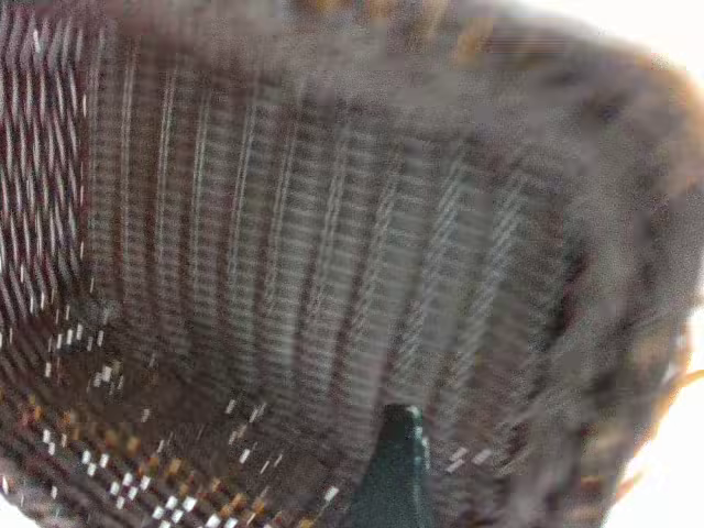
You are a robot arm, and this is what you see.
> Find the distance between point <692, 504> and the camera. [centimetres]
29.2
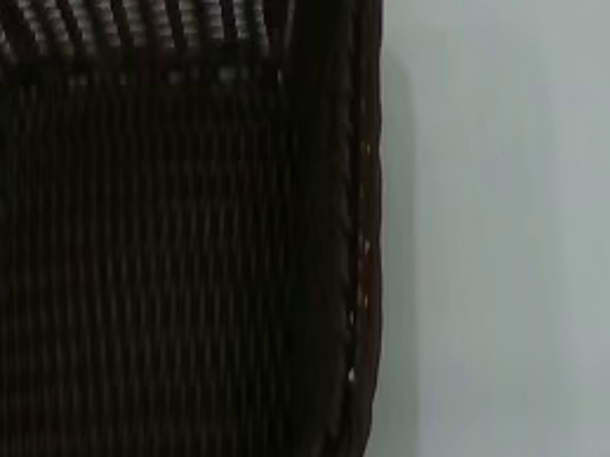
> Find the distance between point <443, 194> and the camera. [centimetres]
61.1
